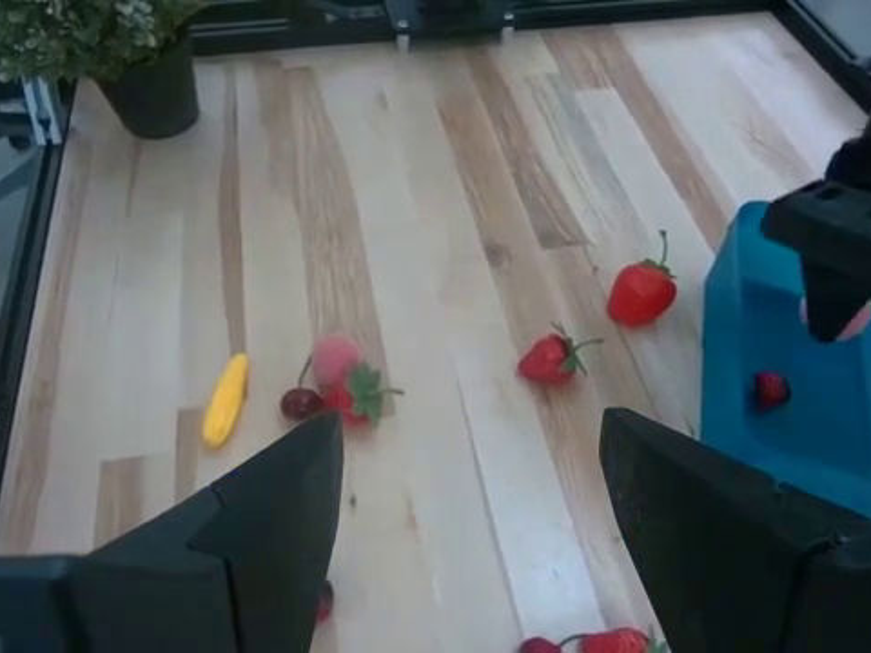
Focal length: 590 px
Is 20 centimetres more than the distance from the fingertips to the red strawberry at (772, 389)? Return a boolean. -> false
Is it a move to the right to line the TCP up with the small strawberry at (352, 398)? Return a boolean. -> false
In the approach direction, what's the distance between the fingertips and the small strawberry at (352, 398)? A rough figure will do. Don't use digits. -> twenty-one centimetres
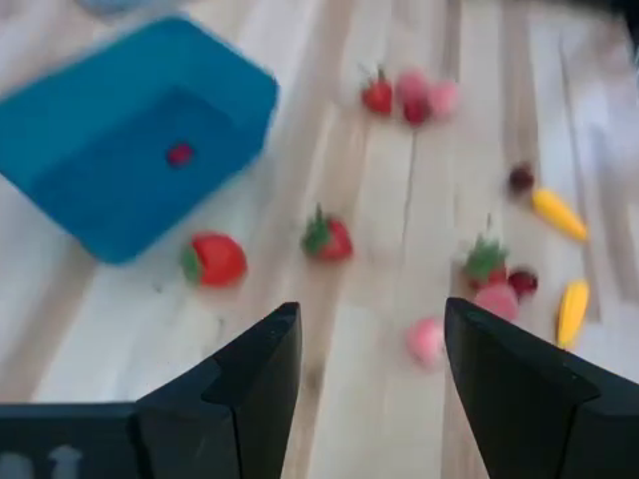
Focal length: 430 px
Is 10 centimetres more than the distance from the fingertips to the strawberry at (325, 241)? Return a boolean. -> false
Is it a move to the right to line the TCP up with the pink fruit at (497, 297)? Return a boolean. -> true
In the approach direction, what's the distance between the fingertips and the pink fruit at (497, 297)? A rough figure will do. Don't use digits. -> twenty centimetres
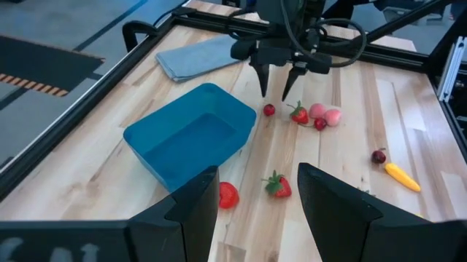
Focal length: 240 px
Is 10 centimetres more than the distance from the fingertips to the strawberry at (278, 186)? Return a boolean. -> false
Is it a move to the right to line the TCP up with the tupperware at (185, 138)? Return a boolean. -> false
In the approach direction, what's the distance between the fingertips and the tupperware at (185, 138)? A rough figure will do. Don't use digits. -> thirty-one centimetres
